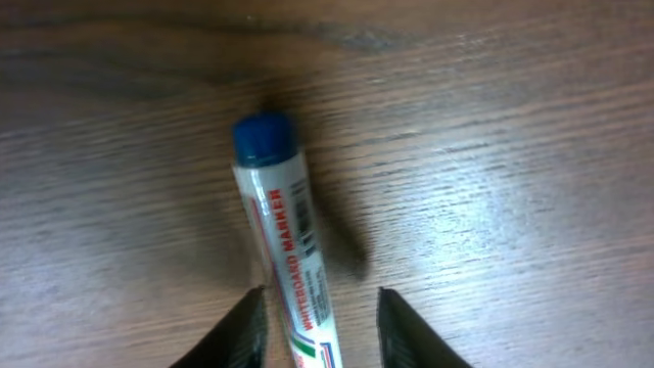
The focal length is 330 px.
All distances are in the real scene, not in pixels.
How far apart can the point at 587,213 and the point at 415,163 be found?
59mm

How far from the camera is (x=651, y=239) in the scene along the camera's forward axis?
0.107 m

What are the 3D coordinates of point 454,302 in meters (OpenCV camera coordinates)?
(0.045, 0.041, 0.114)

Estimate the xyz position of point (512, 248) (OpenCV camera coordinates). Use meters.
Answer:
(0.060, 0.021, 0.105)

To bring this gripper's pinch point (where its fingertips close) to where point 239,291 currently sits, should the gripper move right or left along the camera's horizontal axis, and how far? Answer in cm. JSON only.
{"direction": "left", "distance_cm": 2.7}

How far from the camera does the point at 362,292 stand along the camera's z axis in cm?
11.0

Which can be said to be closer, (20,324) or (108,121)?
(108,121)

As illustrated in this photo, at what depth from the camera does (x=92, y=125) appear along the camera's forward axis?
8.1 centimetres

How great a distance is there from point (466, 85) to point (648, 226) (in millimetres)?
81

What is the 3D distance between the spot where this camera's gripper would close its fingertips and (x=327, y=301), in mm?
2

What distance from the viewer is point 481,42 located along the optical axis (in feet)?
0.256

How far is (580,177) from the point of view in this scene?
0.313 feet

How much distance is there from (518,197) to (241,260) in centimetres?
8.5

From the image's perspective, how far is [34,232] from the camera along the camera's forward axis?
3.68 inches

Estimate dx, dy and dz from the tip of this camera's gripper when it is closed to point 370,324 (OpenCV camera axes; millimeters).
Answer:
(17, 15, 22)

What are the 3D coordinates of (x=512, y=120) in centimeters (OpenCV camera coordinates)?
(5.0, -1.7, 8.7)

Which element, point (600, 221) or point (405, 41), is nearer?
point (405, 41)

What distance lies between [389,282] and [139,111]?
0.088 metres

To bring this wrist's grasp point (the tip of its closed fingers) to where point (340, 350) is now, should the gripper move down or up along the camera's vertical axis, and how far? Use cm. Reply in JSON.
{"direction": "down", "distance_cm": 2.7}

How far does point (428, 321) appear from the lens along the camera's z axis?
11.7 cm

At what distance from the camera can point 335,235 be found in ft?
0.326

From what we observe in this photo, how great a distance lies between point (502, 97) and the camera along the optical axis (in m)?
0.084

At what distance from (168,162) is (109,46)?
29 mm

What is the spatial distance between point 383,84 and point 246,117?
1.37 inches
